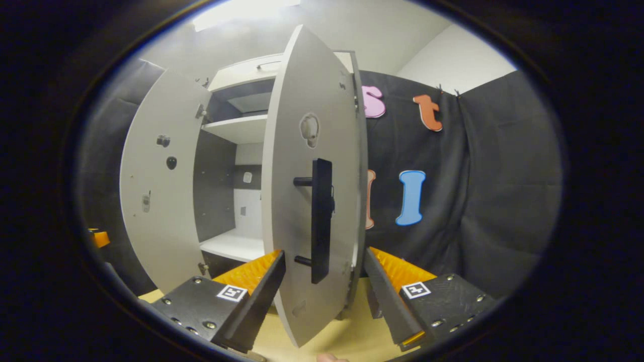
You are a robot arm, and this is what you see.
Operator: quick q: the point at column 356, row 102 under 90 centimetres from the cam?
Robot: Yes
Operator: The point at column 240, row 130 and the point at column 391, row 221: which of them is farther from the lens?
Robot: The point at column 391, row 221
Operator: How far off is the point at column 236, row 291 from whoever took this picture?
Robot: 6.4 centimetres
Operator: Work out how far the point at column 199, row 242 is from the point at column 260, row 85.
Robot: 63.7 centimetres
Operator: How much farther than the point at column 270, row 137 is the point at column 260, row 85 from the camera?
Robot: 26.1 centimetres
